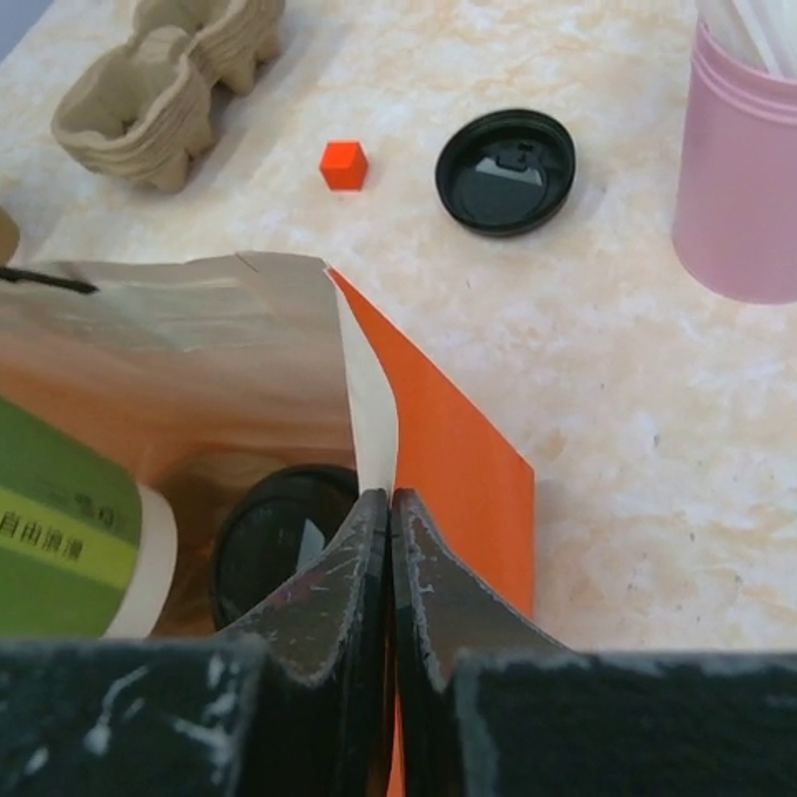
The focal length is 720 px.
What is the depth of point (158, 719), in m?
0.03
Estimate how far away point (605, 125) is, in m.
0.50
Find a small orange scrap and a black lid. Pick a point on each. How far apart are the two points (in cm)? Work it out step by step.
Small orange scrap: pixel (344, 156), depth ≈ 51.2 cm
Black lid: pixel (505, 170), depth ≈ 48.6 cm
Difference across the image ≈ 11.3 cm
Depth difference = 51.2 - 48.6 = 2.6 cm
Straight-line distance = sqrt(difference across the image^2 + depth difference^2) = sqrt(11.3^2 + 2.6^2) = 11.6 cm
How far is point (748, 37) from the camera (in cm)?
28.6
